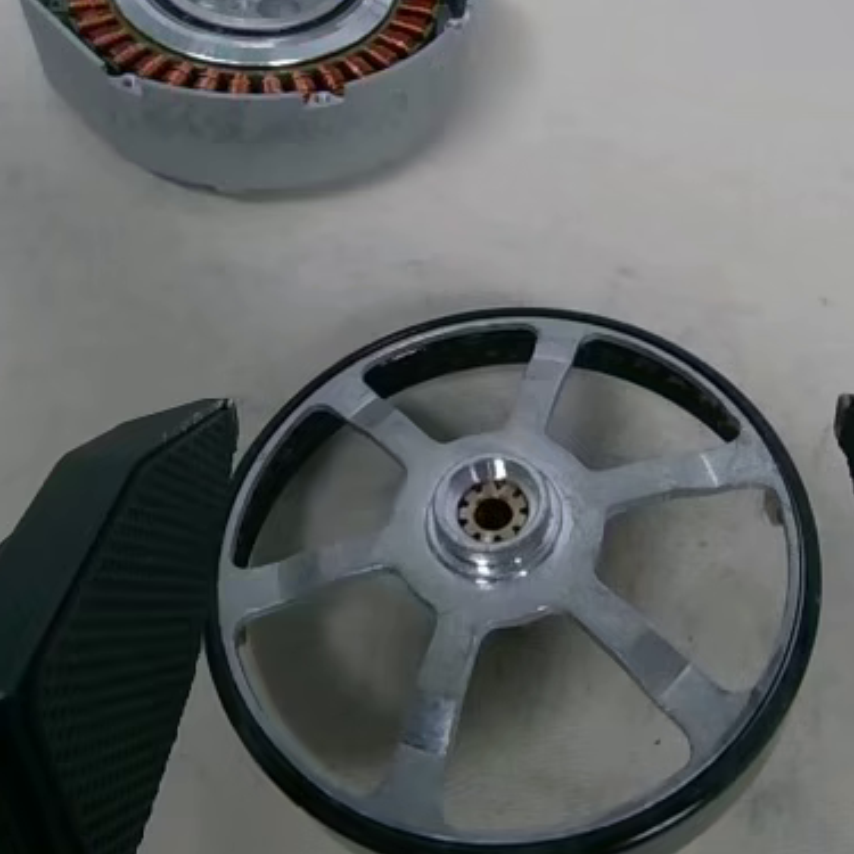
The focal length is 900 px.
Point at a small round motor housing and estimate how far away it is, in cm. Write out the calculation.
Position in the image: (249, 19)
Edge pixels: (23, 6), (467, 6)
Apparent span = 467 - 23 = 444 px
Real span ≈ 8.8 cm
Depth = focal length × real span / apparent span = 900 × 8.8 / 444 = 17.8 cm
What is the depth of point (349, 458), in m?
0.143
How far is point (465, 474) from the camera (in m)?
0.122
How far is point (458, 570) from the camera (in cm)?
11.5
